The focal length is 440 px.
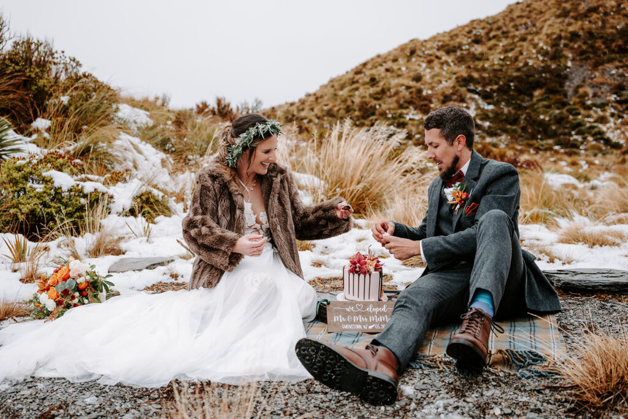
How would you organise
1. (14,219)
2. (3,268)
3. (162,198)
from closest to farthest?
1. (3,268)
2. (14,219)
3. (162,198)

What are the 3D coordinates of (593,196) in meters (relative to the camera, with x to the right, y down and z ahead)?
(5.49, -0.25, 8.62)

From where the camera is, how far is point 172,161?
7363mm

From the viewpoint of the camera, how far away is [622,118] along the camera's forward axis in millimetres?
20250

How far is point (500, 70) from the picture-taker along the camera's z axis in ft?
83.0

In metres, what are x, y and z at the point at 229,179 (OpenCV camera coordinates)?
(-0.53, -0.19, 2.74)

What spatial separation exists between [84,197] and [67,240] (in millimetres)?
757

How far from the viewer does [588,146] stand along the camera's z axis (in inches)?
725

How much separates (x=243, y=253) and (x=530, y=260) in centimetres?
168

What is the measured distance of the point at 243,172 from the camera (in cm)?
291

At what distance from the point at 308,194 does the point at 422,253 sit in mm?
4022

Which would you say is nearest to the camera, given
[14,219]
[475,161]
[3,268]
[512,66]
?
[475,161]

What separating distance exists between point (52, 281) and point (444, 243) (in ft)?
8.38

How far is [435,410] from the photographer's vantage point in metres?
1.82

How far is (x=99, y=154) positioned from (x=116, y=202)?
1.23 meters

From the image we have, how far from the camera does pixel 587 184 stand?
456 inches

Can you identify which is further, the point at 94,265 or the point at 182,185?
the point at 182,185

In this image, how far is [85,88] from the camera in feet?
24.6

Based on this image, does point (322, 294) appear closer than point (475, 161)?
No

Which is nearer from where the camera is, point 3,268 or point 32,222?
point 3,268

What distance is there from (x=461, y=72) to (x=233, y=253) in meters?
26.1

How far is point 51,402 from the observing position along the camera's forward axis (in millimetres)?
1930

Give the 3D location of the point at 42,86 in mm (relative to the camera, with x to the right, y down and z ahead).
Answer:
(-4168, -1893, 6738)
